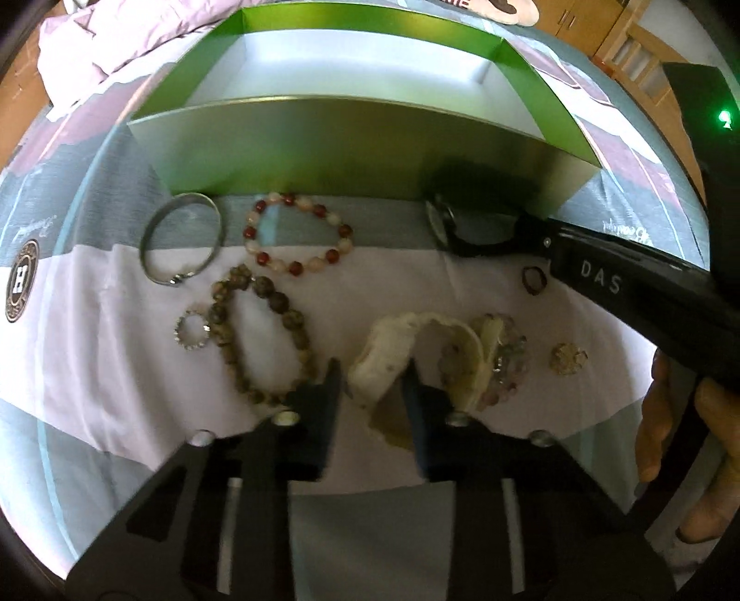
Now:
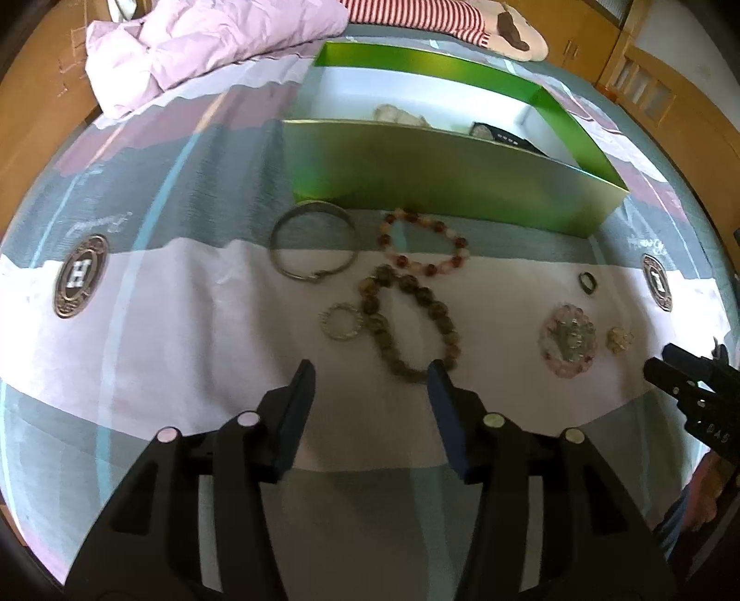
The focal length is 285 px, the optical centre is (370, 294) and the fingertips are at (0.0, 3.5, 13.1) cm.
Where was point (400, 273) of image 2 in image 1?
[255, 275]
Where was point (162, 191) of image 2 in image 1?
[79, 190]
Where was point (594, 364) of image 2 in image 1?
[521, 391]
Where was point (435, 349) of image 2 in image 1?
[287, 367]
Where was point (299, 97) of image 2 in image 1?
[167, 82]
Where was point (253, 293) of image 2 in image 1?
[120, 300]
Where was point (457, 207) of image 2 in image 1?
[356, 185]
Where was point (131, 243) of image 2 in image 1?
[52, 248]
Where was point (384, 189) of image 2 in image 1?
[265, 170]
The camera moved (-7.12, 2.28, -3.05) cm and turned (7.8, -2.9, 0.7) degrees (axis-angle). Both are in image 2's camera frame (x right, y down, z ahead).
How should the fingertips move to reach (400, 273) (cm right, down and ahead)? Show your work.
In image 1: (255, 275)
Lens distortion: small
Corrected for the turn = (255, 275) rotated by (-7.8, 2.9, -0.7) degrees = (271, 315)
Shift in x = 271 - 400 = -129 px
Pixels from centre = 271 - 370 = -99 px
Depth = (focal length * move right - pixels from centre * move ahead) / shift = (285 * (-7.12) - (-99) * (-3.05)) / (-129) = (-2029.2 - 301.95) / (-129) = -2331.15 / (-129) = 18.1 cm
Right of the camera = (x - centre x) * depth / focal length = (400 - 370) * 18.1 / 285 = 1.9 cm
Down from the camera = (y - centre y) * depth / focal length = (273 - 294) * 18.1 / 285 = -1.3 cm
From the fingertips = (right, down, depth) - fingertips = (1.9, -1.3, 18.1) - (0.0, 3.5, 13.1) = (1.9, -4.8, 5.0) cm
Is that point where the fingertips would close? no
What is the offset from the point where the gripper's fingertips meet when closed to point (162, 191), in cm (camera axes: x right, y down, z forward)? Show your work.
In image 1: (79, 190)
Lens distortion: too large to triangulate
Depth by eye ~ 19.1 cm
Right of the camera ~ -18.5 cm
Down from the camera ~ -9.2 cm
From the fingertips = (right, down, depth) - fingertips = (-18.5, -9.2, 19.1) - (0.0, 3.5, 13.1) = (-18.5, -12.7, 6.0) cm
Is that point where the fingertips would close? no
